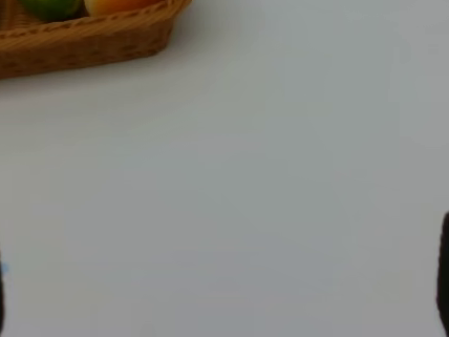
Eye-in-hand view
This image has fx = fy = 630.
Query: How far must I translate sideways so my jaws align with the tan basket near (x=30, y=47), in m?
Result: 0.133 m left
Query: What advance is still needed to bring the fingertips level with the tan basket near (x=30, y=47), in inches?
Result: 14.6 in
